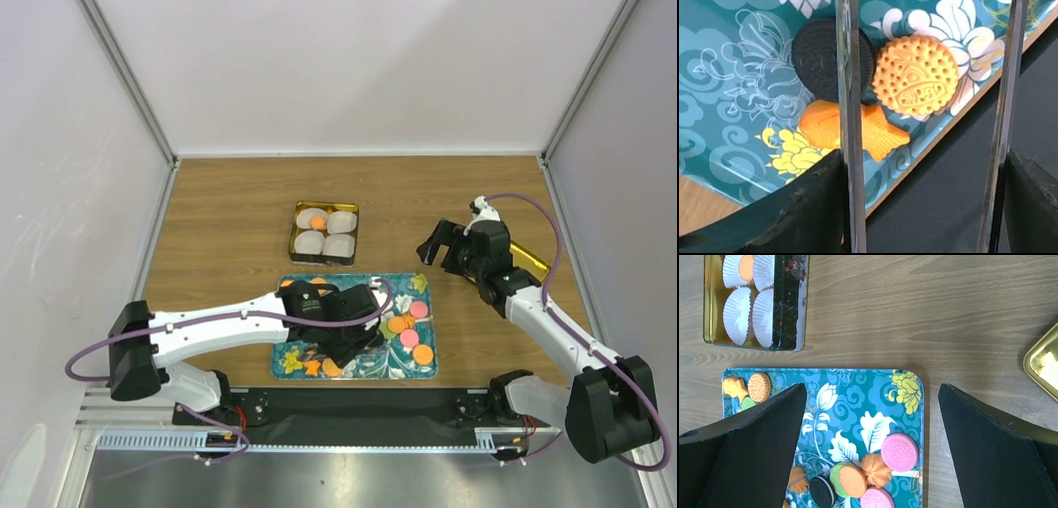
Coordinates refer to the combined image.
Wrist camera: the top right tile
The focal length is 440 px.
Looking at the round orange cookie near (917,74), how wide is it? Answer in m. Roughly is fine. 0.05 metres.
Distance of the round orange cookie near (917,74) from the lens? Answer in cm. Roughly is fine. 24 centimetres.
